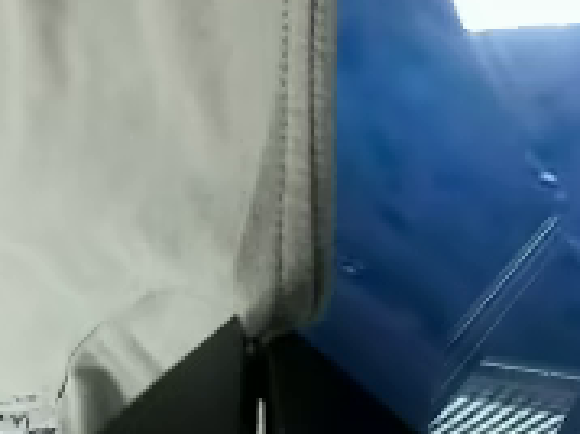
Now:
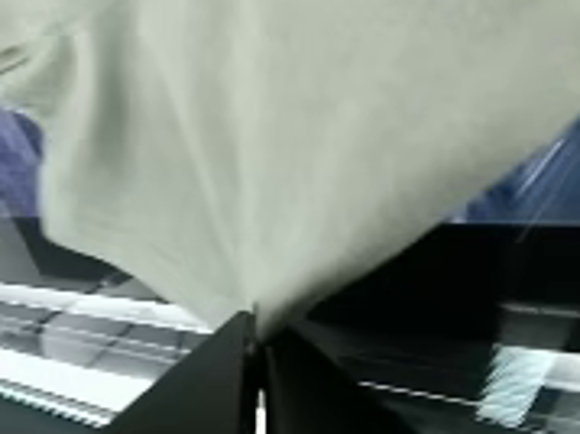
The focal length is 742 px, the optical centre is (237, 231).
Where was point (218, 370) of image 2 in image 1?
on the gripper
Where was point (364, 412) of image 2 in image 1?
on the gripper
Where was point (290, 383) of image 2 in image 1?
on the gripper
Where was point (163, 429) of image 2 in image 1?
on the gripper
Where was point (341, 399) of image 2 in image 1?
on the gripper
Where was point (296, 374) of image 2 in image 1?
on the gripper
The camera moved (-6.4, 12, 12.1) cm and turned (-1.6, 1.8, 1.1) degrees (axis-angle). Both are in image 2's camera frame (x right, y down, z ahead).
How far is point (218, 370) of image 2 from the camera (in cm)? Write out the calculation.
Same point in image 1: it moves with the camera, so can't triangulate
Depth by eye ≈ 12.8 cm
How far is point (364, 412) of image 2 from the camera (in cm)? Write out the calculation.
Same point in image 1: it moves with the camera, so can't triangulate
Depth by eye ≈ 11.3 cm
